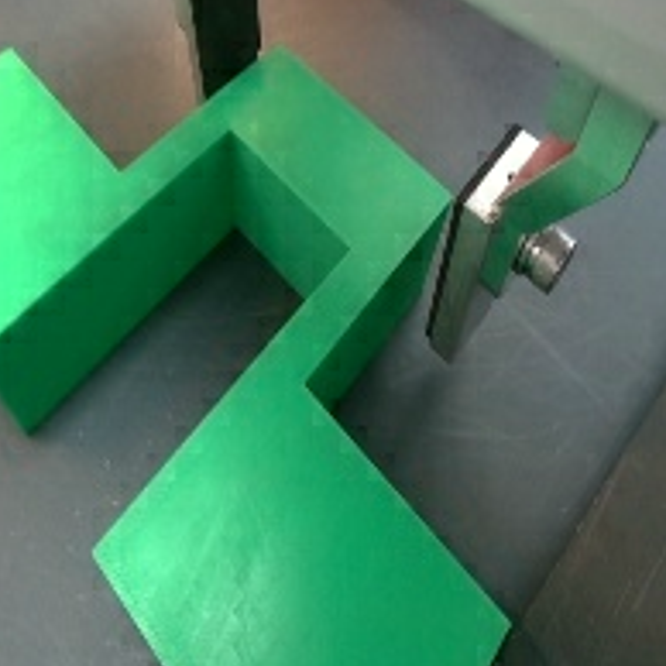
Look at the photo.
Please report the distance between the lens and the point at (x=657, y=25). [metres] Maybe 0.051 m.
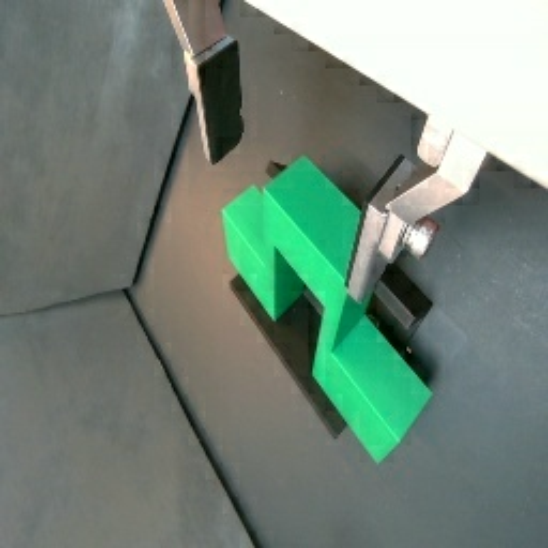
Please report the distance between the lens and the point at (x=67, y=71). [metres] Maybe 0.325 m.
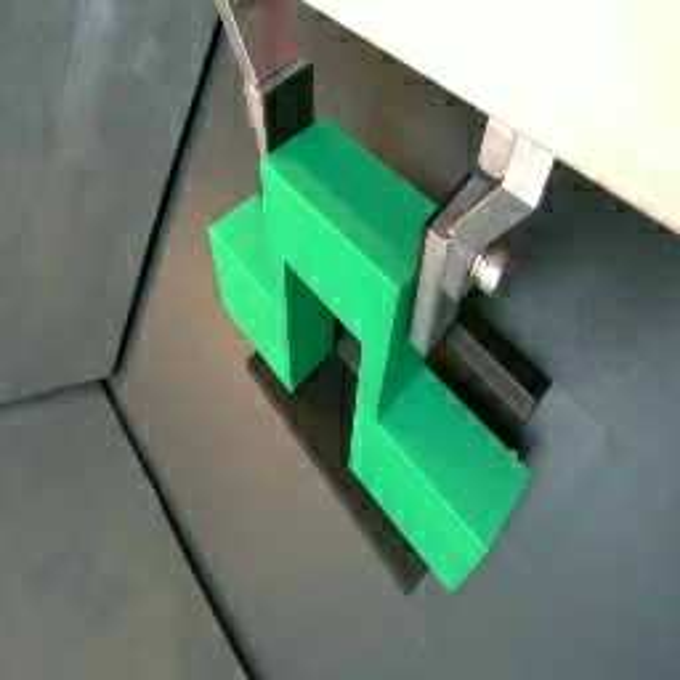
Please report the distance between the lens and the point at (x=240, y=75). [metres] Maybe 0.276 m.
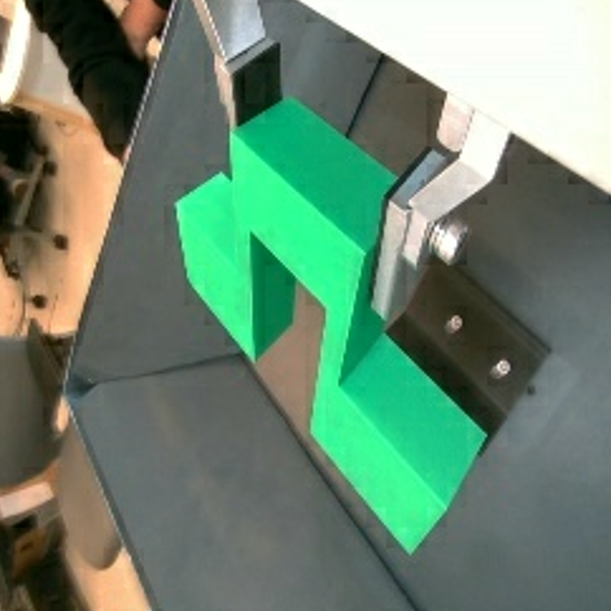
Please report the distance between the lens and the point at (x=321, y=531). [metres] Maybe 0.433 m.
